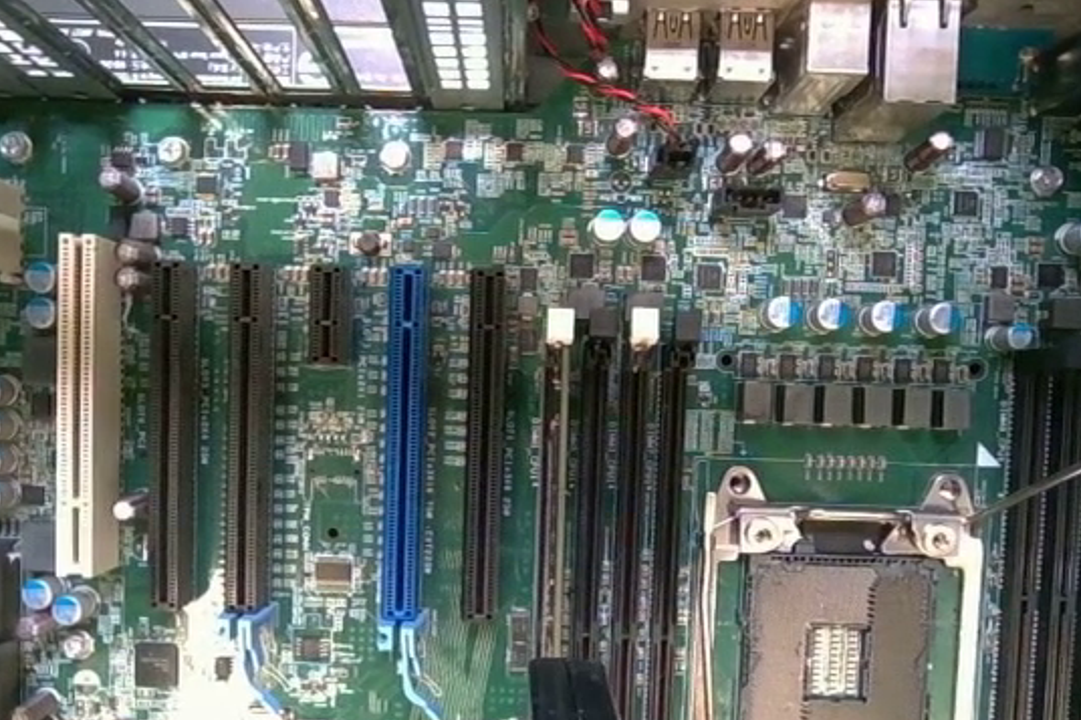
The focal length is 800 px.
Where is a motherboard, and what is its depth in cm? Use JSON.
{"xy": [408, 406], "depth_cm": 20.5}
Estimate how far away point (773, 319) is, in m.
0.20
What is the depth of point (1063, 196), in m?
0.21
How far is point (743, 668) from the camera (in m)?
0.21
